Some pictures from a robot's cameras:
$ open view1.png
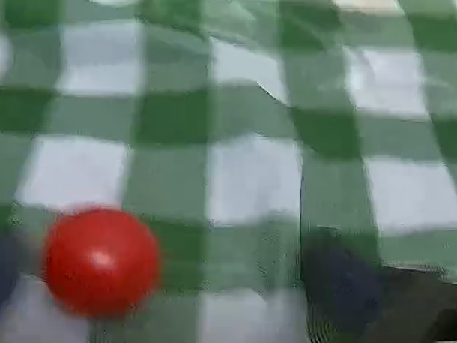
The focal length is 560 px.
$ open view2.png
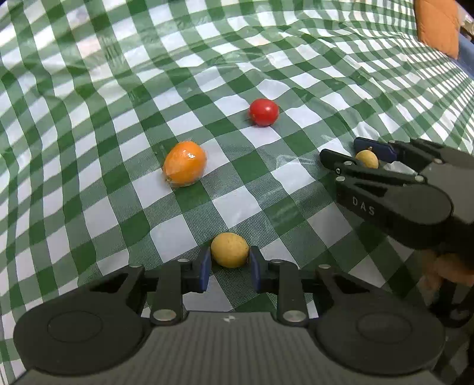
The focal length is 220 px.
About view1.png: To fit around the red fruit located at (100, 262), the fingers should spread 3.0 cm.
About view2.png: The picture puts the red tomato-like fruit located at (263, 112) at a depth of 20.8 cm.
